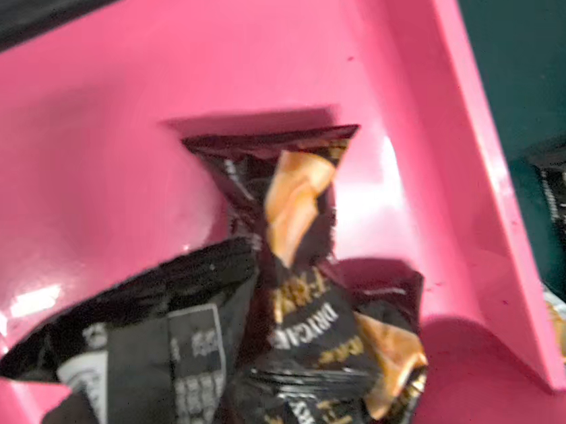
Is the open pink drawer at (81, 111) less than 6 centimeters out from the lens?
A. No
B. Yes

A

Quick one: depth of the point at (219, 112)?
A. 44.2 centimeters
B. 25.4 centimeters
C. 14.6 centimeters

C

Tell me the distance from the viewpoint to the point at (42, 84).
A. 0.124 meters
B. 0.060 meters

A

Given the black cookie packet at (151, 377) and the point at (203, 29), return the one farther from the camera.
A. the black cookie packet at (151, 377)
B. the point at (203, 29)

B

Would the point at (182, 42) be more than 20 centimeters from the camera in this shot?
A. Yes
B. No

B

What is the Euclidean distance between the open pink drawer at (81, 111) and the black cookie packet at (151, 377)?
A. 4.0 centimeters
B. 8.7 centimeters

B

